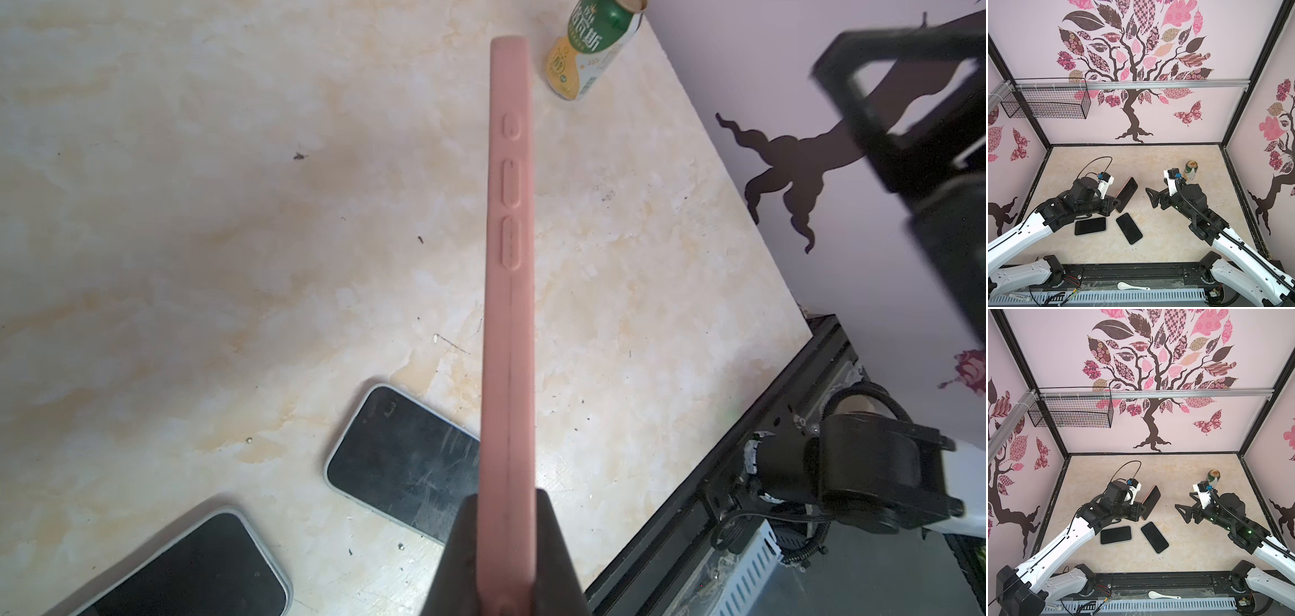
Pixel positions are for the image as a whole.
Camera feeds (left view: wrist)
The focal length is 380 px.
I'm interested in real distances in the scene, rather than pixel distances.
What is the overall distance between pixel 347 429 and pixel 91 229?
20.3 centimetres

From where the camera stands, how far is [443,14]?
41.5cm

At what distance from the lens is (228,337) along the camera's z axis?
261mm

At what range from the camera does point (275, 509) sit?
0.25 meters

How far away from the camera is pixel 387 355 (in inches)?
11.86

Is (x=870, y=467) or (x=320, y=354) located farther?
(x=870, y=467)

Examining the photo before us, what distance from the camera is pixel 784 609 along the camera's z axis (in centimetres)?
39.6

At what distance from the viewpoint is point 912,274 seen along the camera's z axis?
0.51 m

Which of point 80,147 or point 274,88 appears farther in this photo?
point 274,88

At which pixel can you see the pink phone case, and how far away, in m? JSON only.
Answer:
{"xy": [510, 245], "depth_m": 0.084}

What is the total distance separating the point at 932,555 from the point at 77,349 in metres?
0.98

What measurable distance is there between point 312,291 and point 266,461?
0.11 m

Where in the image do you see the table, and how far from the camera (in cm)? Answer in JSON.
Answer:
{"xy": [190, 215], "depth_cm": 27.0}

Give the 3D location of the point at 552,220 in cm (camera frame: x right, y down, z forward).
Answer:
(6.4, -9.0, 40.5)

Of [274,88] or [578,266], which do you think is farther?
[578,266]

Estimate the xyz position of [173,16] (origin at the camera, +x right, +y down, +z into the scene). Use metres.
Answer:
(-0.254, -0.217, 0.298)

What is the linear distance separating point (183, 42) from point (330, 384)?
0.914 ft

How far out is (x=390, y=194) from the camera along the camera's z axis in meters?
0.34

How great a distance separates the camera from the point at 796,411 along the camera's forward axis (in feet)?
1.58
